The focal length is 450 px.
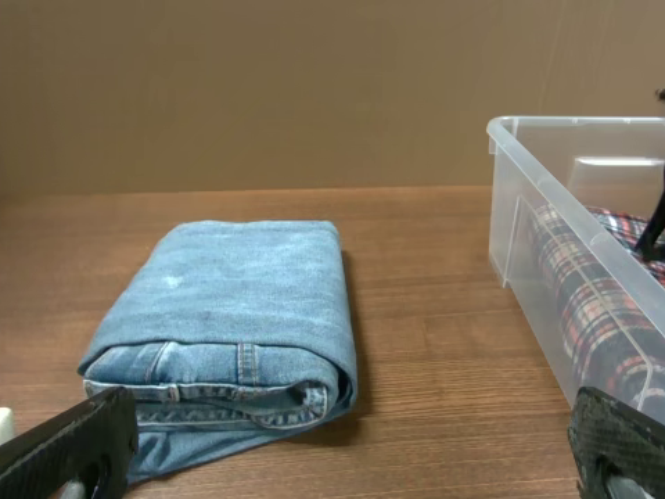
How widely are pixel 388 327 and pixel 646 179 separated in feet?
0.970

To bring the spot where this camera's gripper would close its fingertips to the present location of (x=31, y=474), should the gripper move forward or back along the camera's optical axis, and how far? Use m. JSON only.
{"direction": "back", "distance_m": 0.027}

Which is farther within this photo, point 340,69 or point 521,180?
point 340,69

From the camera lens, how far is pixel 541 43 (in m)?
0.521

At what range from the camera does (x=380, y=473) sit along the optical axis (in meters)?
0.260

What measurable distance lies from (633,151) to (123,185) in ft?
2.002

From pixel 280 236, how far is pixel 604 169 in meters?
0.318

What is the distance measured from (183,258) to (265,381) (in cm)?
16.9

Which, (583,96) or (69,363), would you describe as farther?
(583,96)

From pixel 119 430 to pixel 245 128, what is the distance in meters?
0.530

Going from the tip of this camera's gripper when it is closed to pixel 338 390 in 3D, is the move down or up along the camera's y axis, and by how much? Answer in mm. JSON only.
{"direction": "down", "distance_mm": 53}

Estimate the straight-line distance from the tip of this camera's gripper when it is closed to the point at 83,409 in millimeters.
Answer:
51

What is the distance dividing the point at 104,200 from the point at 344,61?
0.358 metres

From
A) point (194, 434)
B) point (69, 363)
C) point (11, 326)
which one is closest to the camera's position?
point (194, 434)

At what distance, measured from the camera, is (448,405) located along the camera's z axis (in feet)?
0.982

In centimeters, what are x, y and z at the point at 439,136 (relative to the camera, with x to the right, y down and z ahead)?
(14.1, -14.8, 58.3)

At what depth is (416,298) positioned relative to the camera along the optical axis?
15.84 inches

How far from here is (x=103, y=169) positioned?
2.012 feet

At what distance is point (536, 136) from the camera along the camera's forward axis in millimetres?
415

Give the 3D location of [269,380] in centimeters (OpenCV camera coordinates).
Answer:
(-3.6, 7.5, 26.1)

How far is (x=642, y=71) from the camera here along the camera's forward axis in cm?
53.4

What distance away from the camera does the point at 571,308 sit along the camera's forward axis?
0.257m

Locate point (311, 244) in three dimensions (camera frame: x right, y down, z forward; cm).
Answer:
(-1.9, -0.4, 40.5)

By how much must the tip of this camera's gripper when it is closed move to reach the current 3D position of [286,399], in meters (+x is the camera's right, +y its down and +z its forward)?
(-0.032, 0.055, 0.174)

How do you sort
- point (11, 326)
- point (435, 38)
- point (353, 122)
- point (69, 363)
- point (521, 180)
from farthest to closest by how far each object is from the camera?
point (353, 122) → point (435, 38) → point (11, 326) → point (69, 363) → point (521, 180)

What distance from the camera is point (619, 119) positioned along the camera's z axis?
1.354 ft

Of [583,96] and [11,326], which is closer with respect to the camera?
[11,326]
